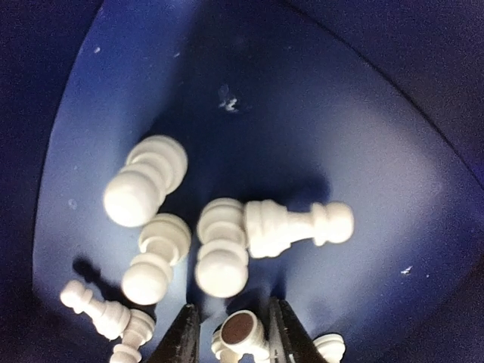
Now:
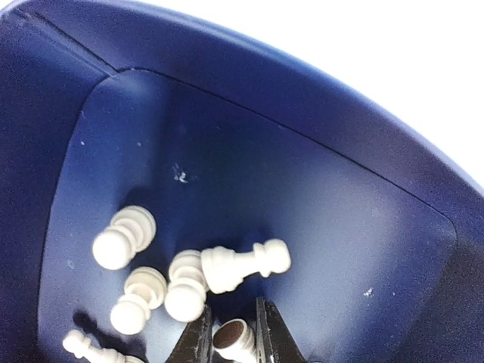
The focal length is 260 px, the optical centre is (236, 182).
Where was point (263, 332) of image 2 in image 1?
on the gripper
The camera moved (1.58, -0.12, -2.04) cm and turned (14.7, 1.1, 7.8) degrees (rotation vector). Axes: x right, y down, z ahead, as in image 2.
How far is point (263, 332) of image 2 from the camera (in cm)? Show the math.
In image 1: it moves with the camera, so can't triangulate
Depth ≈ 7.2 cm
